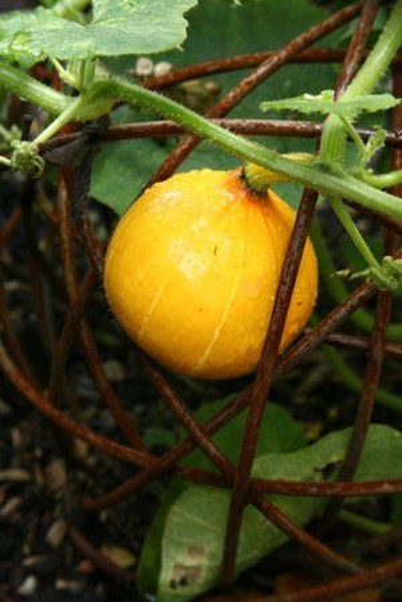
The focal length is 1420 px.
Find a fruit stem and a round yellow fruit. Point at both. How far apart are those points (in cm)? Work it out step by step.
Fruit stem: at (268, 176), depth ≈ 81.7 cm
Round yellow fruit: at (204, 274), depth ≈ 79.3 cm
Difference across the image ≈ 6.8 cm
Depth difference = 81.7 - 79.3 = 2.4 cm
Distance = √(difference across the image² + depth difference²) = √(6.8² + 2.4²) = 7.2 cm
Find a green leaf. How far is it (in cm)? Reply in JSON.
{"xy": [229, 445], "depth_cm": 101.4}
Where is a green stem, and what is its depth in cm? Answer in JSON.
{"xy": [363, 523], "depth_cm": 109.0}
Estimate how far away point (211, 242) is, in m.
0.797
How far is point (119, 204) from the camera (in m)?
0.956
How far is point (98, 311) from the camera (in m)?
1.348
